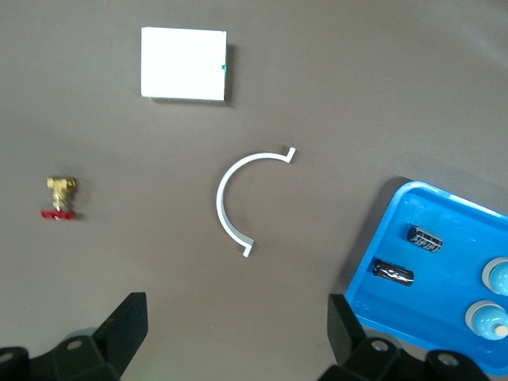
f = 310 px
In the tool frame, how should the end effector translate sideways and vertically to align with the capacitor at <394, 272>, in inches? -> 9.6 in right; 4.0 in down
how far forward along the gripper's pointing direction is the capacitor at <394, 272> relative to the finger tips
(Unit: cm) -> approx. 34.6 cm
